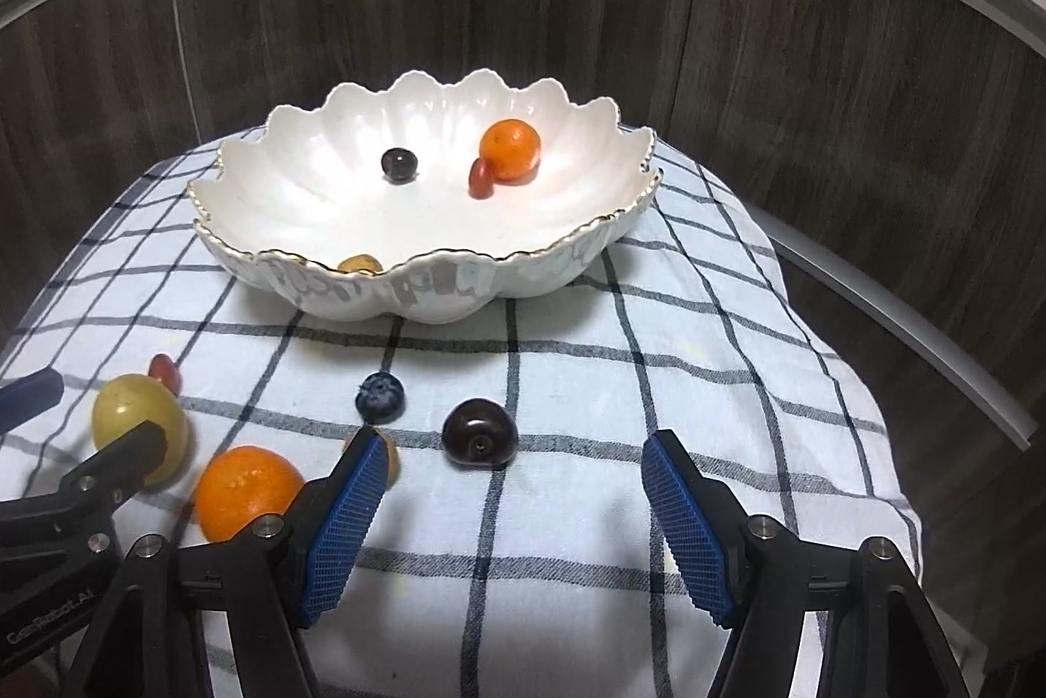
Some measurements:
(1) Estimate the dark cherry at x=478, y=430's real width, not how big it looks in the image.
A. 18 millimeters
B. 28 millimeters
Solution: B.
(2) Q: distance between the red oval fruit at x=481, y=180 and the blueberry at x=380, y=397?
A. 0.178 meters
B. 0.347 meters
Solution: A.
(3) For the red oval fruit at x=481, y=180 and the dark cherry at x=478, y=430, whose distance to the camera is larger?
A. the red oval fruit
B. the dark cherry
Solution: A.
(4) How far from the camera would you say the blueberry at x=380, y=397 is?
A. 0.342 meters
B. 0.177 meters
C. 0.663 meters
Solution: B.
